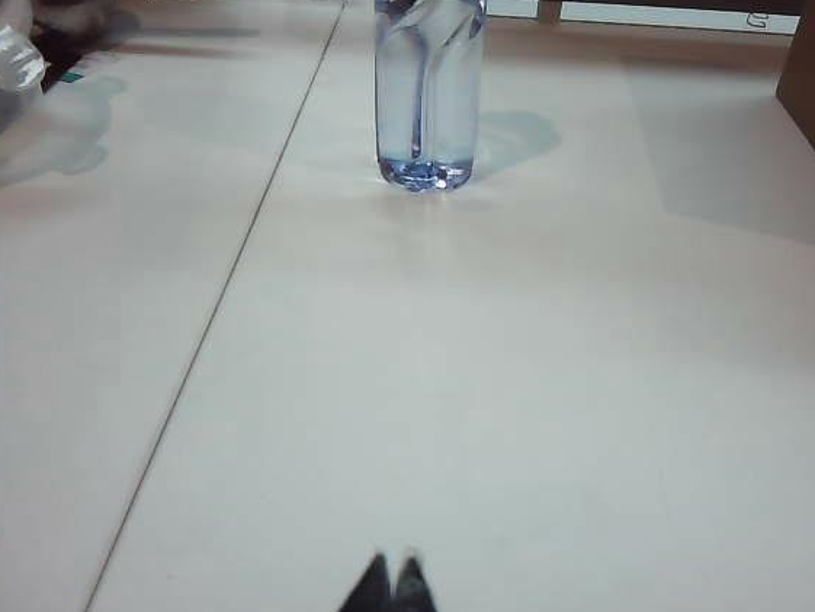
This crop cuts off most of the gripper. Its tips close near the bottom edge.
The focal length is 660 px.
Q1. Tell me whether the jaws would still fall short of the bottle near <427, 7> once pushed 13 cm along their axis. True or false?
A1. True

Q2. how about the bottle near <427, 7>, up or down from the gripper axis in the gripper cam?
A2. up

